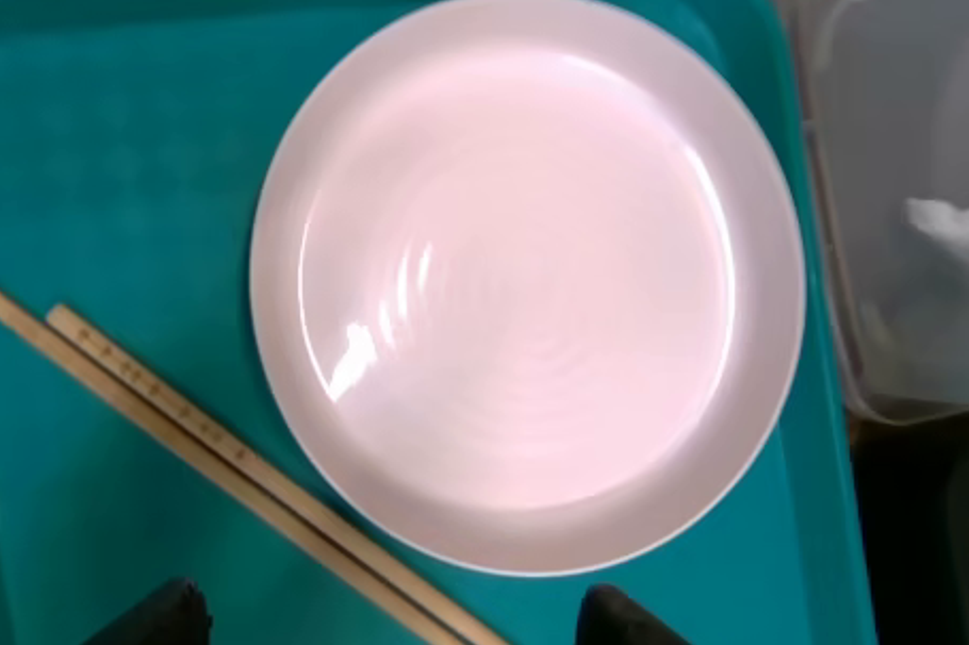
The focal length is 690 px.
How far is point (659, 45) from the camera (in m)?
0.229
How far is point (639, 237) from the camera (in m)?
0.242
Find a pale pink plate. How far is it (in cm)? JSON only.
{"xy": [529, 301], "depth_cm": 23.6}
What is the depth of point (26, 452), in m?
0.211
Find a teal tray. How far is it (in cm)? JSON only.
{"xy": [71, 113], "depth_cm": 21.5}
